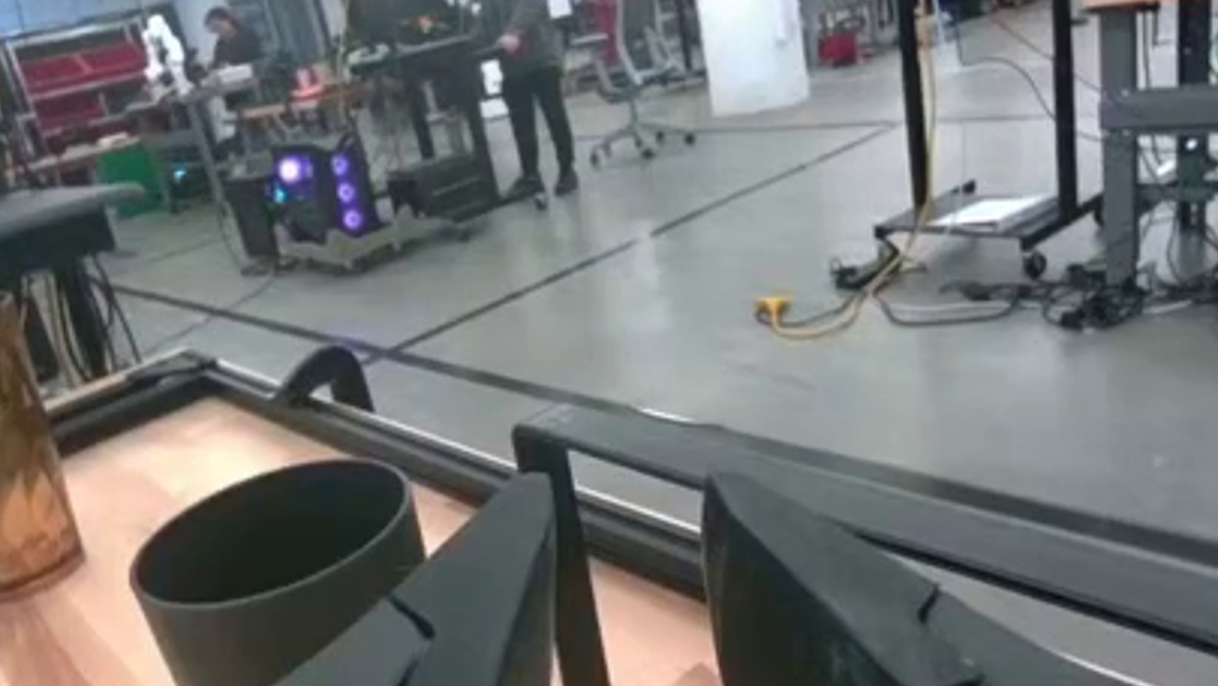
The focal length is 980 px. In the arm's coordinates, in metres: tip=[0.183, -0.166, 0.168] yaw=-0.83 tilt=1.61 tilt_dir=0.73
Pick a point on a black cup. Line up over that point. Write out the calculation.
Black cup: at (239, 573)
Spot straight below the gripper: below the image
Error right in the image ≈ -0.116 m
Error up in the image ≈ 0.164 m
Image right, in the arm's axes = (cos(yaw), sin(yaw)) = (cos(-0.83), sin(-0.83)) = (0.675, -0.738)
Image up, in the arm's axes = (-sin(yaw), cos(yaw)) = (0.738, 0.675)
Move = error right × image right + error up × image up = -0.116 × (0.675, -0.738) + 0.164 × (0.738, 0.675) = (0.043, 0.196) m
Goal = tip + move = (0.183, -0.166) + (0.043, 0.196) = (0.226, 0.030) m
Length of the move = √(0.043² + 0.196²) = 0.201 m
Lined up already (within 0.02 m)? 0.201 ≥ 0.02, so no
